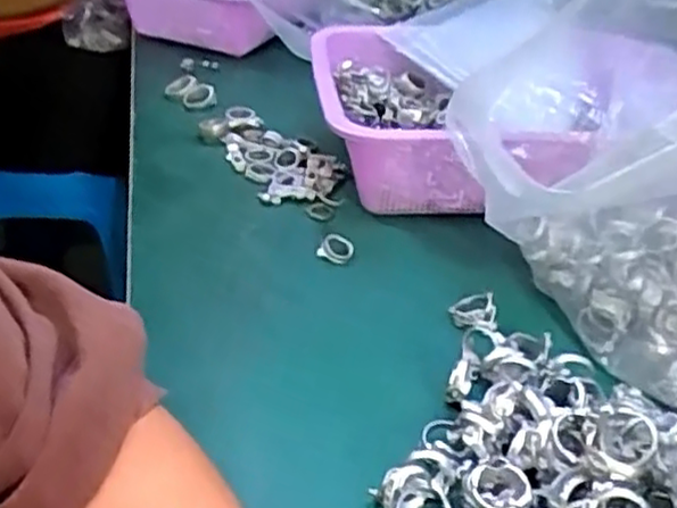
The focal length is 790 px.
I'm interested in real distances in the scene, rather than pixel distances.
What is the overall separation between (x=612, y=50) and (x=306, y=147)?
0.263m

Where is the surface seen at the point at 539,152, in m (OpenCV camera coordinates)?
(0.131, -0.066, 0.516)

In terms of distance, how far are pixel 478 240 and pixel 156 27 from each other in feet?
1.446

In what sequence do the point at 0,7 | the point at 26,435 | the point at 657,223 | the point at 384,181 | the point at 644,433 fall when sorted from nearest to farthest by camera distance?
the point at 26,435
the point at 644,433
the point at 657,223
the point at 384,181
the point at 0,7

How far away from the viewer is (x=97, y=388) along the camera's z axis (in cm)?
28.1

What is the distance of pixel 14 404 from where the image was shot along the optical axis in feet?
0.851

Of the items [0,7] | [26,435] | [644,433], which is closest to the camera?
[26,435]

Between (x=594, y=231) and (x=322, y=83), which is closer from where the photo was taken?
(x=594, y=231)

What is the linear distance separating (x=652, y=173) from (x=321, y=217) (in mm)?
249

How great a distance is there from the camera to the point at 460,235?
564 millimetres

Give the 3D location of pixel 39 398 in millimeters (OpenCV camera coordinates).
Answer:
(-101, 49, 265)

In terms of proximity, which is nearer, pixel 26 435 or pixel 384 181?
pixel 26 435

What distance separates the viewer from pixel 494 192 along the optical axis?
1.412 ft

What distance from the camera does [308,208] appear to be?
574 millimetres

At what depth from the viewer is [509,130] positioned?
20.49 inches

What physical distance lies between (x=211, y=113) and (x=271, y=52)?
0.404 ft

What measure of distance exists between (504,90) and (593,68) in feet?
0.658

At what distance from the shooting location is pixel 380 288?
0.507m

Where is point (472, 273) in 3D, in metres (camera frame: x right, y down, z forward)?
(0.087, 0.013, 0.514)

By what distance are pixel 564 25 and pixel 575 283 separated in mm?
243

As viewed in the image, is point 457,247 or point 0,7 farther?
point 0,7

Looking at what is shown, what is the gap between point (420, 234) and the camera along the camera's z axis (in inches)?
22.05

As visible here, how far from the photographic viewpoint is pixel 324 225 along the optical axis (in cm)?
55.7
